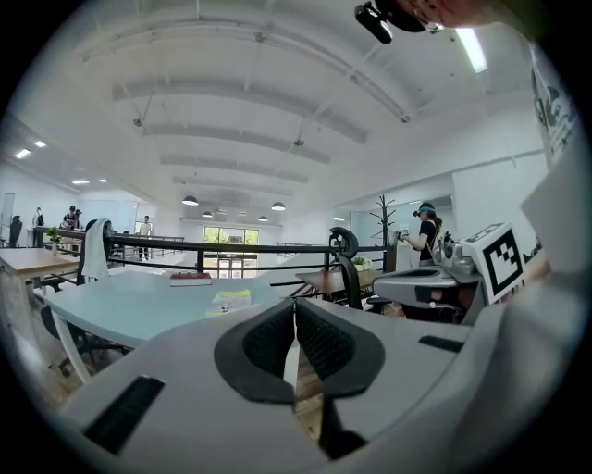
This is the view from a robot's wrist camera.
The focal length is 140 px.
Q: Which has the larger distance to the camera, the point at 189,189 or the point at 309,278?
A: point at 189,189
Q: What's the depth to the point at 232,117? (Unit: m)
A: 2.40
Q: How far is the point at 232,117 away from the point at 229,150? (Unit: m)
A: 1.28
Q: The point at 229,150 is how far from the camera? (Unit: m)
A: 3.55
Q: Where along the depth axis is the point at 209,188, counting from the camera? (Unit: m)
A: 5.27
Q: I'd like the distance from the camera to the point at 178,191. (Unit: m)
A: 4.72
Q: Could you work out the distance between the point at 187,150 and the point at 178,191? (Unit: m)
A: 2.33
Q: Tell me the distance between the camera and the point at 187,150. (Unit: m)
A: 3.21
